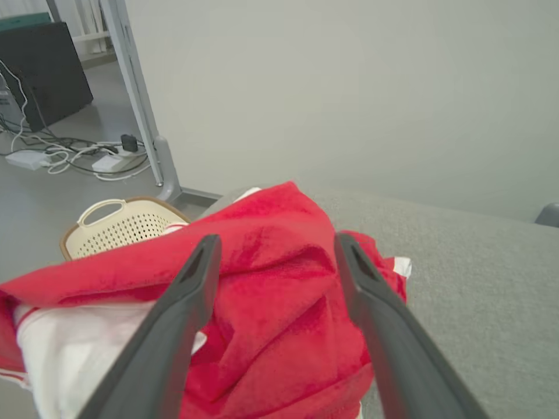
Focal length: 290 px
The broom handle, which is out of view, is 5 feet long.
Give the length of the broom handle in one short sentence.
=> The broom handle is 5 feet long.
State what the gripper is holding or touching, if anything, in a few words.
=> No clear grip; fingers open over red fabric.
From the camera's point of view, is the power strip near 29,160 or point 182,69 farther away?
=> power strip near 29,160
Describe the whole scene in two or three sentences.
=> A crumpled red and white piece of fabric lies on a gray surface beneath two dark gripper fingers. A cream-colored basket with a handle sits behind it, in front of a pale panel with a metal frame. At the upper left, cables and a dark box are on the floor.
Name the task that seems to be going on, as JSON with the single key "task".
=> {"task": "handling a piece of cloth or clothing, possibly folding it or putting it in a basket"}
